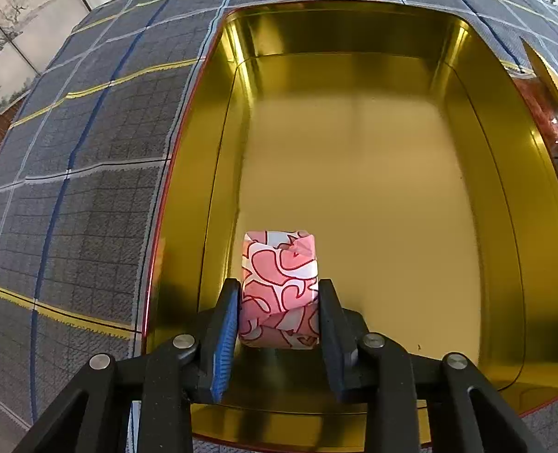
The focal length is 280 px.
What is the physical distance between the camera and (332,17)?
6.10 inches

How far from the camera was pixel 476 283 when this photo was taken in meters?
0.120

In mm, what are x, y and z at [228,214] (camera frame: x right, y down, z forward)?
(-27, -7, 151)

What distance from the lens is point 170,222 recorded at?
0.103 meters

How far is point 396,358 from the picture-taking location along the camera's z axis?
0.229ft

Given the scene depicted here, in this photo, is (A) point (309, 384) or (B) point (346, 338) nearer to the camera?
(B) point (346, 338)

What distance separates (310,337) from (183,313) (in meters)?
0.053

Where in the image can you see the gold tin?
[555, 224]

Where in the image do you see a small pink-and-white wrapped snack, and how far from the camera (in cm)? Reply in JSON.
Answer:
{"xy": [279, 289], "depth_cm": 10.7}

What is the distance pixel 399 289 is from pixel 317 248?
0.150 ft

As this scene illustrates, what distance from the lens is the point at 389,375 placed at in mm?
63

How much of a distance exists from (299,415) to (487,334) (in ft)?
0.335

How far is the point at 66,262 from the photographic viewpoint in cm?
15.5

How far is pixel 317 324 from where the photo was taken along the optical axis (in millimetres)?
103

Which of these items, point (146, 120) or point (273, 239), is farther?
point (146, 120)

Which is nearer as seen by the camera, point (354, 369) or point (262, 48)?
point (354, 369)

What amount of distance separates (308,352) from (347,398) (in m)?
0.056

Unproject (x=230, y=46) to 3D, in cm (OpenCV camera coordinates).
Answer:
(-3.2, -12.0, 16.1)

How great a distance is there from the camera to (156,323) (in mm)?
90
